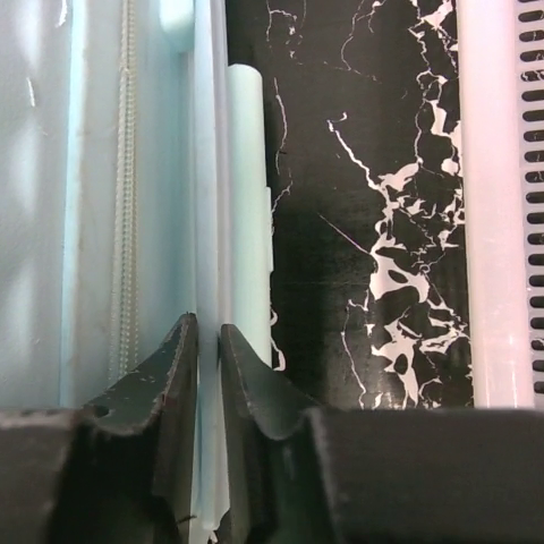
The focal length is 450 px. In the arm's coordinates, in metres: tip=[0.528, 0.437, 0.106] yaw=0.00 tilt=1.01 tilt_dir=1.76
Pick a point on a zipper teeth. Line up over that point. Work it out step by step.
Zipper teeth: at (124, 334)
Spot straight below the gripper: (205, 334)
Gap right in the picture ≈ -0.014 m
Gap up in the picture ≈ 0.000 m
Picture right, in the arm's axes = (cos(yaw), sin(yaw)) = (cos(0.00), sin(0.00)) = (1.000, 0.000)
Picture up, in the arm's axes = (-sin(yaw), cos(yaw)) = (0.000, 1.000)
Move = gap right × picture right + gap up × picture up = -0.014 × (1.000, 0.000) + 0.000 × (0.000, 1.000) = (-0.014, 0.000) m
Goal = tip + move = (0.528, 0.437) + (-0.014, 0.000) = (0.514, 0.437) m
Distance to move = √((-0.014)² + 0.000²) = 0.014 m
Lined up before moving (within 0.02 m)? 0.014 < 0.02, so yes
